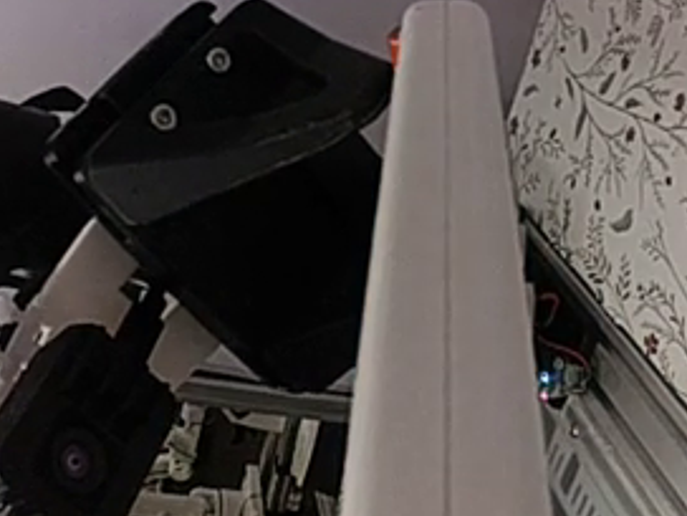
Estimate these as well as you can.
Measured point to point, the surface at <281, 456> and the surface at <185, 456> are 16.8 cm apart.
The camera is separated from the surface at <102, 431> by 20.0 cm.
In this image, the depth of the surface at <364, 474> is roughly 6.6 cm.
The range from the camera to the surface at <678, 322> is 47.4 cm.
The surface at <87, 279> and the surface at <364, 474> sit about 17.7 cm from each other.
